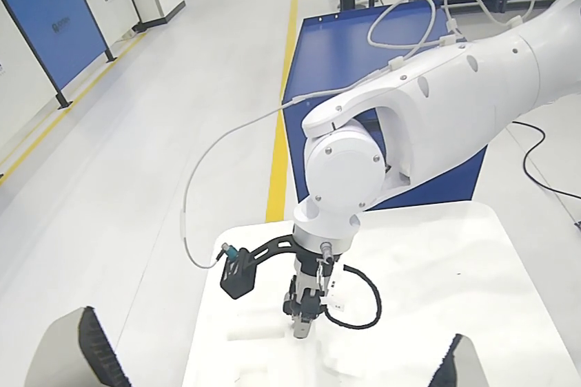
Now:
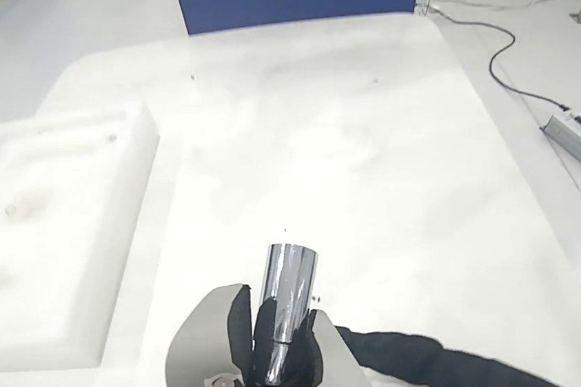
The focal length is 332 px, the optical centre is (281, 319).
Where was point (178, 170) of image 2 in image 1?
[337, 346]
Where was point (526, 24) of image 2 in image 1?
[554, 119]
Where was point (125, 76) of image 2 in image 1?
hidden
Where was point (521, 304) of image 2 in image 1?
out of view
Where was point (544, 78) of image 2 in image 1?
[576, 174]
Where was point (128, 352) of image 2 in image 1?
out of view
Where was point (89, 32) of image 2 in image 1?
[166, 135]
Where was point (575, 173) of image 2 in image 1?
out of view
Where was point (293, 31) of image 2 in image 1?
[392, 217]
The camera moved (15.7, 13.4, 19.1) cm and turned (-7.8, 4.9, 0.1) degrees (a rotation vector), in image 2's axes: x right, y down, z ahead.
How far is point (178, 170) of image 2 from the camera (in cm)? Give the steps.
Same point in image 1: (337, 346)
Lens distortion: small
Without the rotation = (337, 346) rotated by (7.8, -4.9, -0.1) degrees = (308, 301)
Parallax in y = 301 - 170 = 131 px
Pixels from centre = 301 - 319 = -18 px
Depth = (focal length · move down - pixels from centre · move ahead) / parallax = (332 · 13.4 - (-18) · 19.1) / 131 = (4448.8 - (-343.8)) / 131 = 4792.6 / 131 = 36.6 cm
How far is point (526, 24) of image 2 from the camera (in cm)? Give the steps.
Same point in image 1: (554, 119)
Lens distortion: too large to triangulate
Depth ≈ 156.6 cm
